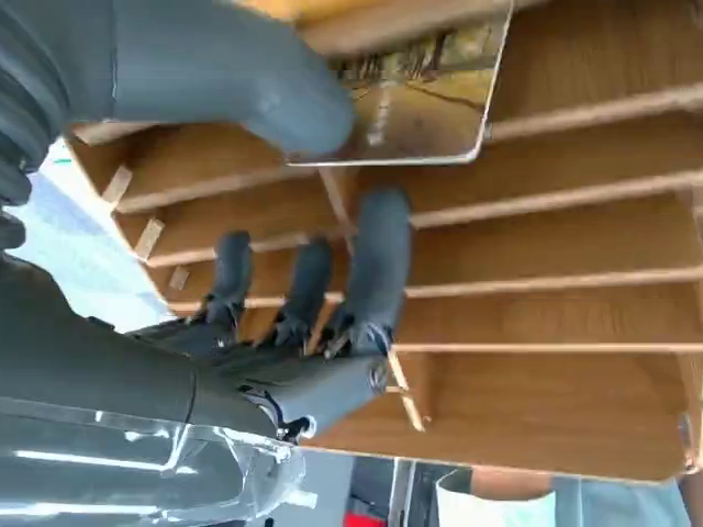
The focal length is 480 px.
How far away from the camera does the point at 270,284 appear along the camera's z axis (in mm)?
199

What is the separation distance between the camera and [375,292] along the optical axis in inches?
5.68

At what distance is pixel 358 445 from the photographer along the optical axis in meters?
0.241

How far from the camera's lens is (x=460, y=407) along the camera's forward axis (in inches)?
9.09

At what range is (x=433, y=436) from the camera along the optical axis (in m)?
0.229

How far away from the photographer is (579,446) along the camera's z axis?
204 millimetres

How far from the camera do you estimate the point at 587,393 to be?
213 millimetres
